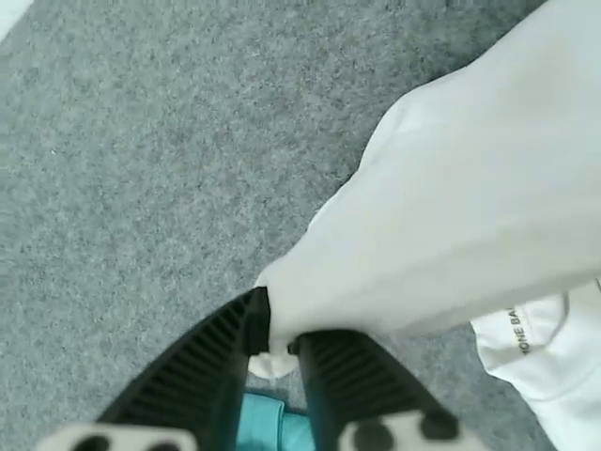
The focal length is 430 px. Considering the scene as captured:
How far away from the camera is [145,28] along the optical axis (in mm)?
237

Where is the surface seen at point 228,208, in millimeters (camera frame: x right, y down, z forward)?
(-35, -8, 228)

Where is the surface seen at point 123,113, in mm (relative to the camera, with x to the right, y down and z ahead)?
(-97, -62, 245)

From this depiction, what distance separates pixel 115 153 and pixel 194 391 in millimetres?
194

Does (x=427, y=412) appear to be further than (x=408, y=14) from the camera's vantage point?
No

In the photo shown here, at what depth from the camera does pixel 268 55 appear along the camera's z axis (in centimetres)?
21.5

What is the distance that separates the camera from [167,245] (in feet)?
0.79

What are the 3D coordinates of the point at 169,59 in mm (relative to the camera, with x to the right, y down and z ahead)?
(-67, -88, 233)

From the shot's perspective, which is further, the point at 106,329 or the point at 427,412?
the point at 106,329

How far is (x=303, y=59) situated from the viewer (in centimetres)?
21.0

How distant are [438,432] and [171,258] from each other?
0.625ft

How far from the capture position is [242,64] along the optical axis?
0.719ft

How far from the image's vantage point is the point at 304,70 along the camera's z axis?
21.0 centimetres

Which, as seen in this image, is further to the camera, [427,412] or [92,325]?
[92,325]

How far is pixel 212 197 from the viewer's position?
0.757ft

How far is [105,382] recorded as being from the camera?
10.31 inches

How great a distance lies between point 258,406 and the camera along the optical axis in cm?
22.7

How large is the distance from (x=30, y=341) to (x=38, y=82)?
0.537 feet

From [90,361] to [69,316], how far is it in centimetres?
3.1

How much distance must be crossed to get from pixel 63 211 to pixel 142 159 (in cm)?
6.4

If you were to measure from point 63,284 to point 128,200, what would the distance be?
71 millimetres
